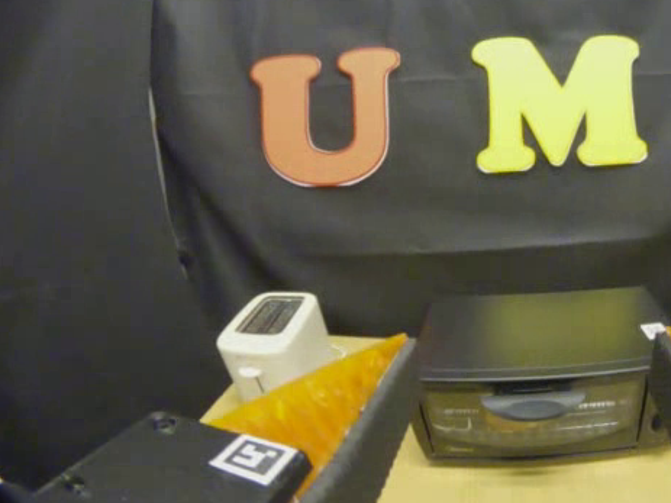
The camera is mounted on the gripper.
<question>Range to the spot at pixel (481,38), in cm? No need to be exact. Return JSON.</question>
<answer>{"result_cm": 81}</answer>
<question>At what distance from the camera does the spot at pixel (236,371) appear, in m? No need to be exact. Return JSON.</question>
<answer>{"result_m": 0.70}</answer>
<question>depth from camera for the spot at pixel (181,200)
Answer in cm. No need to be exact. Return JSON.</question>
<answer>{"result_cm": 114}</answer>
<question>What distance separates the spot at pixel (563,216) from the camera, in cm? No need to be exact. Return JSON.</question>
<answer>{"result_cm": 86}</answer>
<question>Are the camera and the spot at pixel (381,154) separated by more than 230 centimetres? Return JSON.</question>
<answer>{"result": false}</answer>
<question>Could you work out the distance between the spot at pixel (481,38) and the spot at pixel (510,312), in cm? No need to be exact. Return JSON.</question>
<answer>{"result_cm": 62}</answer>
